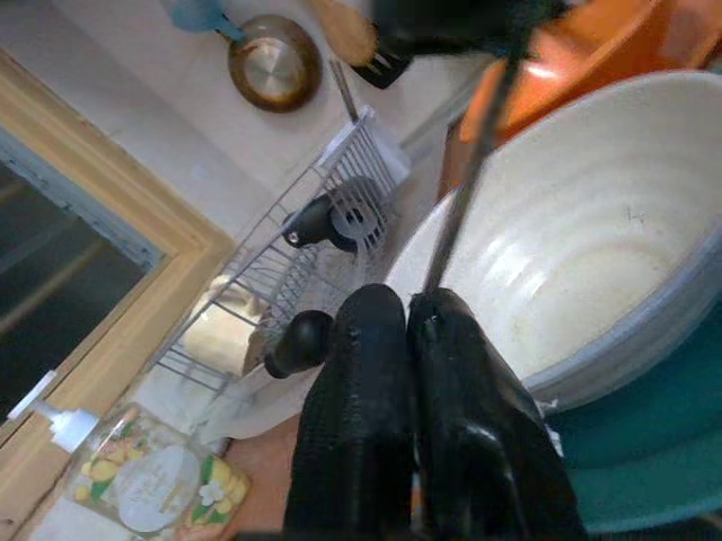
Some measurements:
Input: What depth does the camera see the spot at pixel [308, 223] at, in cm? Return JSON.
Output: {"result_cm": 59.0}
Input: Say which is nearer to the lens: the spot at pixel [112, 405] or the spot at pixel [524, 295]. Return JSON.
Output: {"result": "spot at pixel [524, 295]"}
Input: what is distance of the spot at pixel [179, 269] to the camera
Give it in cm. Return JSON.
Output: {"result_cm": 66.0}
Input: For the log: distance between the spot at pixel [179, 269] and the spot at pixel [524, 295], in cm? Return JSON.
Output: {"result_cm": 54.9}
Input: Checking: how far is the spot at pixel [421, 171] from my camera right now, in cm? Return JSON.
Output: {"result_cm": 59.5}
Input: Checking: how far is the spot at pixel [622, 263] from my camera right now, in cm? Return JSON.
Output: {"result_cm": 20.3}
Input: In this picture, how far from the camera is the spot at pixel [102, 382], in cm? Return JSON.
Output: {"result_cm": 48.9}
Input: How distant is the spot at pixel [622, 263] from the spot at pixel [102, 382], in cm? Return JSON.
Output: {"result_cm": 50.5}
